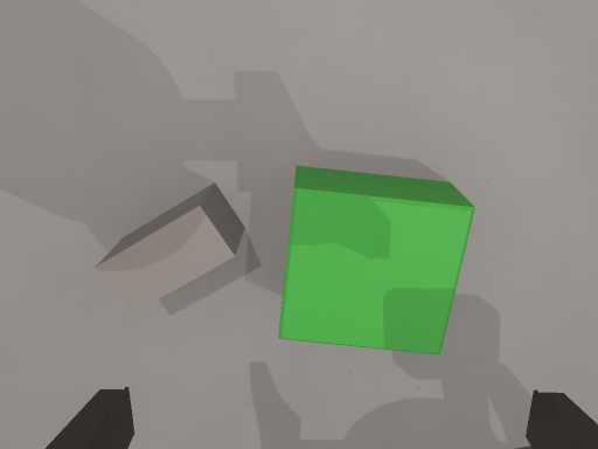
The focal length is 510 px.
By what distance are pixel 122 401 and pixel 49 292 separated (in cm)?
11.7

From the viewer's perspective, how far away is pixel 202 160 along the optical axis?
0.593ft

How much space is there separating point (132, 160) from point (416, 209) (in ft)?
0.329

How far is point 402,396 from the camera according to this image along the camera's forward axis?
0.214m

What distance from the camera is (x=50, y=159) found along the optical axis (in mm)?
182

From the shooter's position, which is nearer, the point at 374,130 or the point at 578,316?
the point at 374,130

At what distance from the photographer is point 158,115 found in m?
0.176

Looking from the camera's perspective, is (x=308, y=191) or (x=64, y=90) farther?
(x=64, y=90)

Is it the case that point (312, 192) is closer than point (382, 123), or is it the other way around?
point (312, 192)

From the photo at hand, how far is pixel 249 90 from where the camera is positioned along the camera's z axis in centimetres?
17.2

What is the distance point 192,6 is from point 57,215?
0.090 m

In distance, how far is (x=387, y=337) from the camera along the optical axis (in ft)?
0.552

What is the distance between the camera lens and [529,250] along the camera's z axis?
19.0cm

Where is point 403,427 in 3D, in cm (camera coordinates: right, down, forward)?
(4.5, 8.7, 21.9)

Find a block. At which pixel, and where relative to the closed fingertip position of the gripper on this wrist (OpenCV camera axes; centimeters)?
[373,260], offset (1.7, -2.8, 5.2)

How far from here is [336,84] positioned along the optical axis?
0.171m

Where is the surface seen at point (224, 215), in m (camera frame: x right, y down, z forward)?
(-0.025, -0.003, 0.175)
